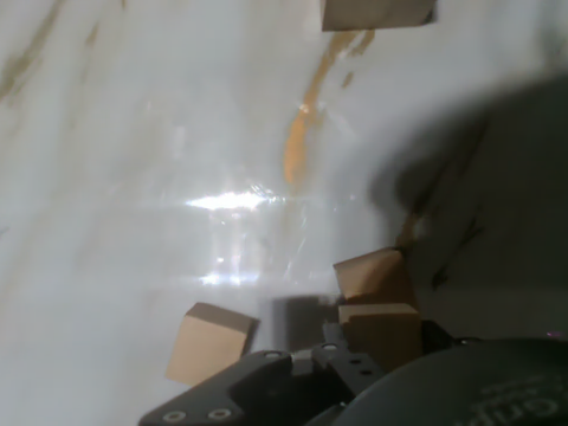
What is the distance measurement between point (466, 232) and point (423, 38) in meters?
0.10

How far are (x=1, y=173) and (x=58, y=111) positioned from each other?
0.04 meters

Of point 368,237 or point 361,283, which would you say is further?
point 368,237

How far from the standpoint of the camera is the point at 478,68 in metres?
0.26

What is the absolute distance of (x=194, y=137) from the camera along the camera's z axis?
269 millimetres

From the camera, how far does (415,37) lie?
26.5 cm

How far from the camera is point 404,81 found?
266 mm

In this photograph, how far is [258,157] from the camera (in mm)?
268

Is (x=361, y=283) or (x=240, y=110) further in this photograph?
(x=240, y=110)

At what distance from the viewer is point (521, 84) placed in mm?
264

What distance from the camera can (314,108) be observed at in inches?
10.52

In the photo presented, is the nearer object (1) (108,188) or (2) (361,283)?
(2) (361,283)

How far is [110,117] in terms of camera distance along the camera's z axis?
27.0 cm

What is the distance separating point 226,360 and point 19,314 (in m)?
0.11

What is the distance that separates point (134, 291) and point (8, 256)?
6.6 cm

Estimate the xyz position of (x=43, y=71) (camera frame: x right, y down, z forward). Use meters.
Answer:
(-0.121, -0.071, 0.271)

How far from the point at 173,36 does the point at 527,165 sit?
187 millimetres

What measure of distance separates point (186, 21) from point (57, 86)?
7.3cm

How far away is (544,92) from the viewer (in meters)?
0.26

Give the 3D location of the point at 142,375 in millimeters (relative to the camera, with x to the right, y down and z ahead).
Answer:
(-71, 82, 271)

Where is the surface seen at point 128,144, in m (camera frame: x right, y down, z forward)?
(-0.078, -0.034, 0.270)
